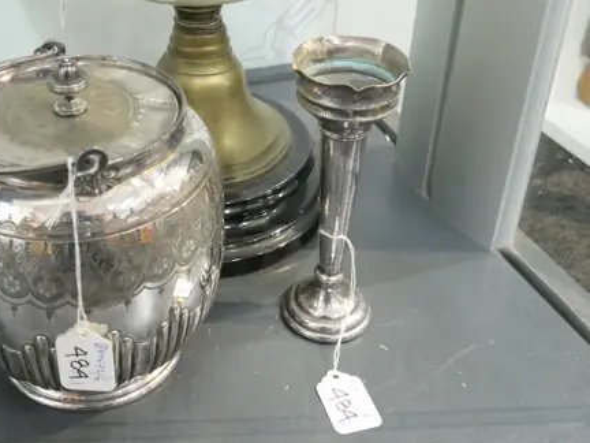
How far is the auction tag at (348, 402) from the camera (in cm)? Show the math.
Edge pixels: (332, 369), (361, 431)
Actual size: about 3.5 cm
Apparent size = sqrt((361 - 332)^2 + (431 - 369)^2) = 68 px
Focal length: about 920 px
Depth = focal length * actual size / apparent size = 920 * 3.5 / 68 = 47.4 cm
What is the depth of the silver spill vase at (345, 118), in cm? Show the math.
Edge pixels: (353, 37), (336, 342)
Actual size: about 16.2 cm
Apparent size = sqrt((353 - 336)^2 + (342 - 37)^2) = 305 px
Depth = focal length * actual size / apparent size = 920 * 16.2 / 305 = 48.9 cm
